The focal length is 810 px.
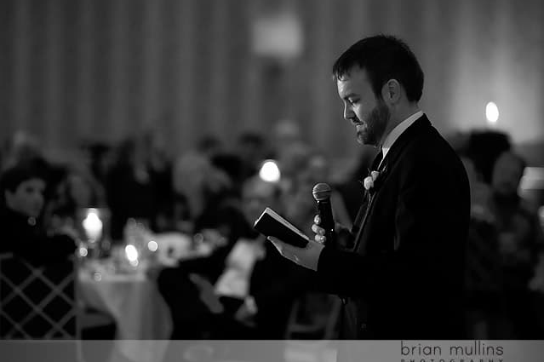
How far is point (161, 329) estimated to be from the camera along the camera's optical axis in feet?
15.2

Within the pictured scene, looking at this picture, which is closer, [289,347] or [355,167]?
[289,347]

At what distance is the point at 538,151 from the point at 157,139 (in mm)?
5075

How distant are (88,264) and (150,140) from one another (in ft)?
13.2

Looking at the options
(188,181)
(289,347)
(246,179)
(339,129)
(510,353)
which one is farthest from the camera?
(339,129)

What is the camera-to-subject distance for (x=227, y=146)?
10.6 meters

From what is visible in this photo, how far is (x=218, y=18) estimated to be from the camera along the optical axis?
10.8 meters

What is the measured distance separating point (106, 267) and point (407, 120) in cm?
322

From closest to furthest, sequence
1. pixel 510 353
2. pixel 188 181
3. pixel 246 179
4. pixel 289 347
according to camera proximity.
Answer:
1. pixel 289 347
2. pixel 510 353
3. pixel 188 181
4. pixel 246 179

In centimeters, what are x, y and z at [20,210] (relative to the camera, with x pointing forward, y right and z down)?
(359, -113, 13)

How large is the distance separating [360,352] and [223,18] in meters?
9.32

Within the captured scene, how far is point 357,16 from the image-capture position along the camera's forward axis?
10.7m

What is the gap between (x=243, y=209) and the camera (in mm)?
4765

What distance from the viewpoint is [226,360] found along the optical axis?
13.8 feet

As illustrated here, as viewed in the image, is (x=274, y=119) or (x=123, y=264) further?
(x=274, y=119)

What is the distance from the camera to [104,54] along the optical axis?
420 inches

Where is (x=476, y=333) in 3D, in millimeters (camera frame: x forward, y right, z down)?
(4903, 1234, 920)

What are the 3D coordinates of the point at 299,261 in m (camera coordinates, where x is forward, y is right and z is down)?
(1.84, 0.06, 0.18)

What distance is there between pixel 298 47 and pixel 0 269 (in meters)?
7.63

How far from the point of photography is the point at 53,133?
1061 centimetres

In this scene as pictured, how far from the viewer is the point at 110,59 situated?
35.1 ft

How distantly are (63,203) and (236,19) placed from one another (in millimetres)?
5466
